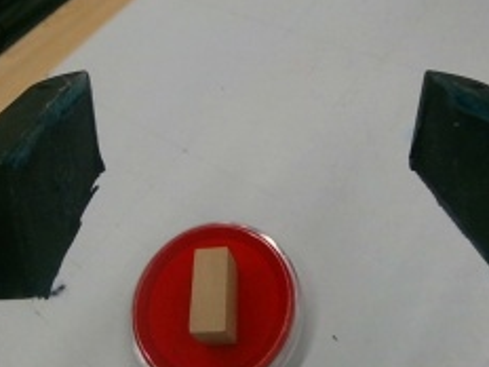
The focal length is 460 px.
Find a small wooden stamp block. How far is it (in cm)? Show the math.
Position in the image: (213, 294)
Edge pixels: (212, 247), (212, 342)
Apparent size = 342 - 247 = 95 px
Physical size ~ 3.8 cm
Distance from the camera = focal length * physical size / apparent size = 460 * 3.8 / 95 = 18.4 cm
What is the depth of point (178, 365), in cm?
19.5
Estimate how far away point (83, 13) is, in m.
0.437
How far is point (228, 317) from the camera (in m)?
0.185
